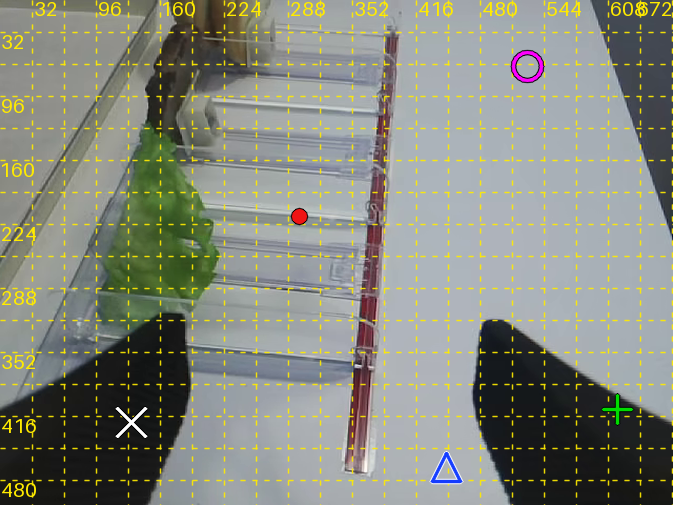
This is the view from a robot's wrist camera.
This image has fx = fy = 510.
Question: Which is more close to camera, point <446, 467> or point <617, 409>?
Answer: Point <617, 409>.

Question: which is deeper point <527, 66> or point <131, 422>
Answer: Point <527, 66>.

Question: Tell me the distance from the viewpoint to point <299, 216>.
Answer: 14.4 inches.

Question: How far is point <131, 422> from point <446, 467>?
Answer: 8.5 inches.

